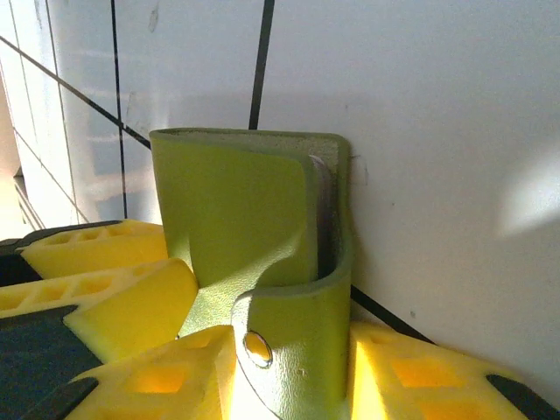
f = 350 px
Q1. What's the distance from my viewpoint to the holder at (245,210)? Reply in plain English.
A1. Approximately 9 centimeters.

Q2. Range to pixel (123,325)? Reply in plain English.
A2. It's 10 centimeters away.

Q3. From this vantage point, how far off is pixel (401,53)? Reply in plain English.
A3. The depth is 7 centimeters.

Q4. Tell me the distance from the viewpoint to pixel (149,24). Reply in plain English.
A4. The camera is 13 centimeters from pixel (149,24).

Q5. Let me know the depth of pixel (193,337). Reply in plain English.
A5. Looks like 8 centimeters.

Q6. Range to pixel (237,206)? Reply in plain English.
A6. The depth is 9 centimeters.

